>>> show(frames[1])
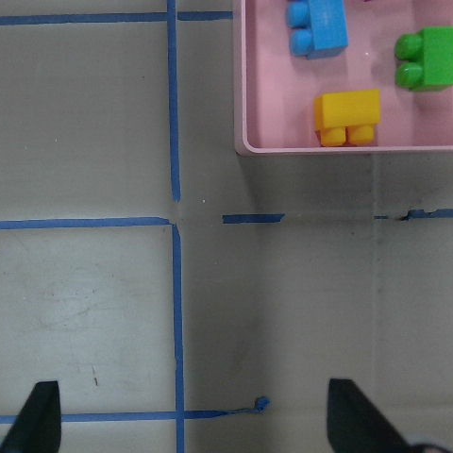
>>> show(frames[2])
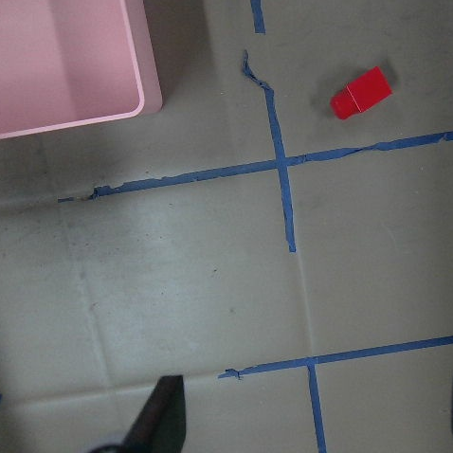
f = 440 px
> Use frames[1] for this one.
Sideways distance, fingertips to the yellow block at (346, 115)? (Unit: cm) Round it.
19 centimetres to the right
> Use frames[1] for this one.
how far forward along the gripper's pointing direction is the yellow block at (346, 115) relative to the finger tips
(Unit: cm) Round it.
34 centimetres
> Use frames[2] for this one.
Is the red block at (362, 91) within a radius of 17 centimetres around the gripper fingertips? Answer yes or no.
No
